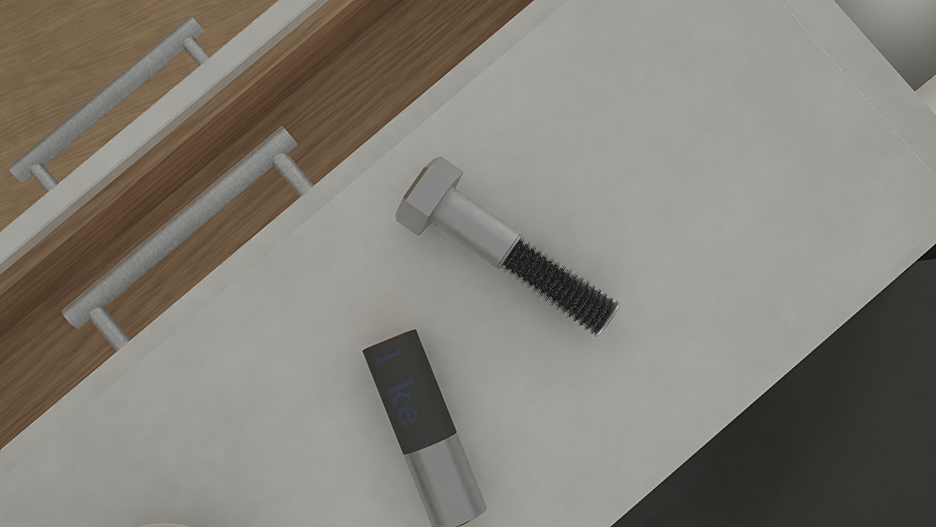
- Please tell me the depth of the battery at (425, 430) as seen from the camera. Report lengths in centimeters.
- ~38cm.
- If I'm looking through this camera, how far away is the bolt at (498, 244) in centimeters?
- ~38cm.
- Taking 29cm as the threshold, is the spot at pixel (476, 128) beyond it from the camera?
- Yes.
